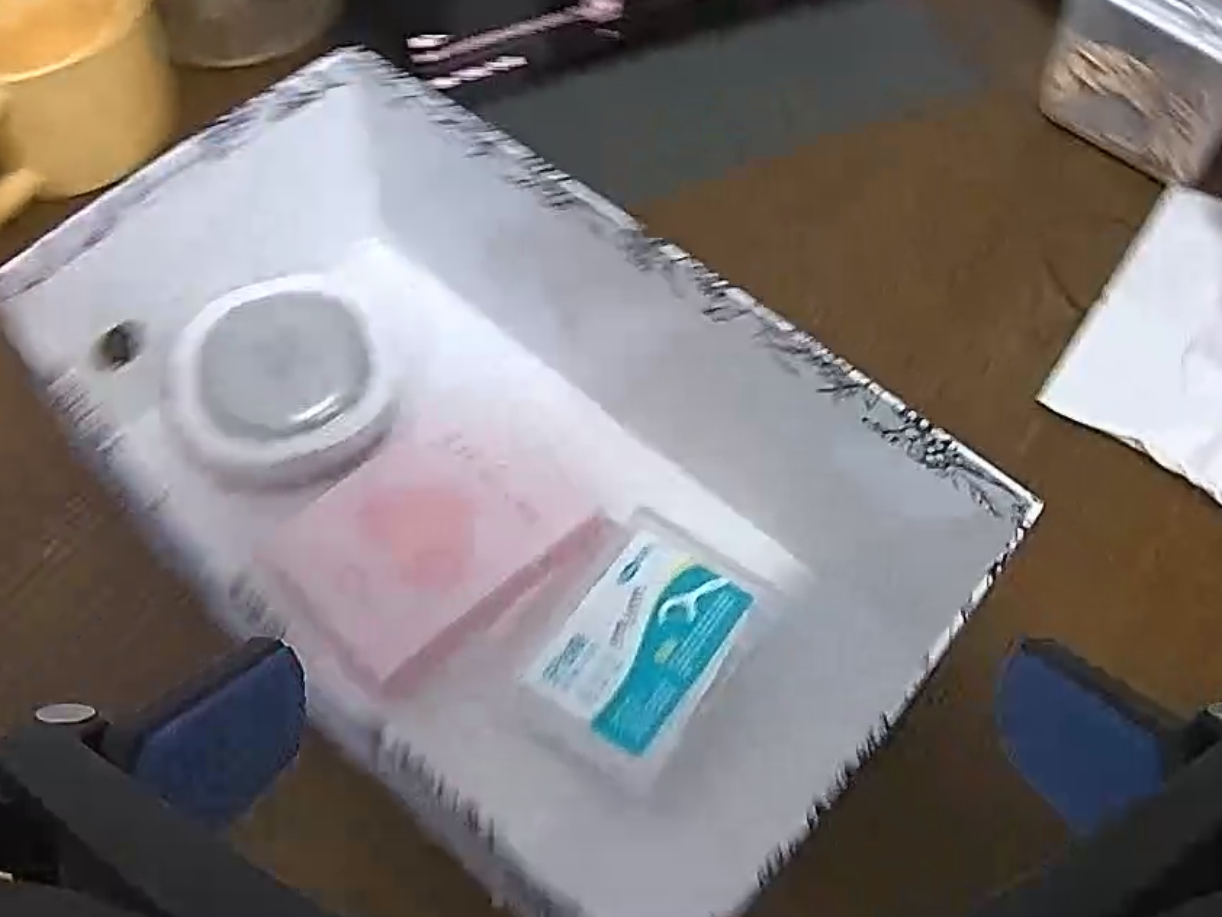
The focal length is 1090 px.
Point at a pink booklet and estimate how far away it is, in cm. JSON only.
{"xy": [418, 549], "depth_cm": 34.8}
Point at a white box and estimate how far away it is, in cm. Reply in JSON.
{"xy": [515, 299], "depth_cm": 39.2}
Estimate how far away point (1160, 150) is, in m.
0.508
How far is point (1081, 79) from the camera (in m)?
0.513
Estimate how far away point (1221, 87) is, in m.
0.460
